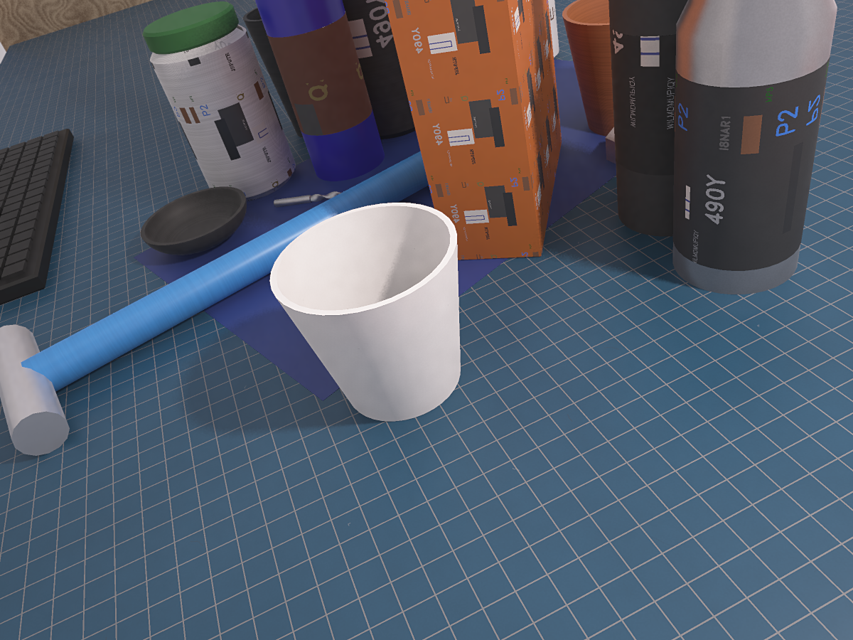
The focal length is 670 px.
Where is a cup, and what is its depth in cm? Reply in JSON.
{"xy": [391, 336], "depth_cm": 27.9}
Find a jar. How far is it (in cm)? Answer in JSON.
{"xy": [220, 98], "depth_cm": 49.3}
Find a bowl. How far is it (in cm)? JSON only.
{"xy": [195, 221], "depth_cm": 53.1}
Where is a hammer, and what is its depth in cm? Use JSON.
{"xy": [158, 314], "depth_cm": 41.1}
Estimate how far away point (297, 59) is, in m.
0.483
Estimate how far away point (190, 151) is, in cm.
66.9
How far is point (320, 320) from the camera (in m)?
0.272
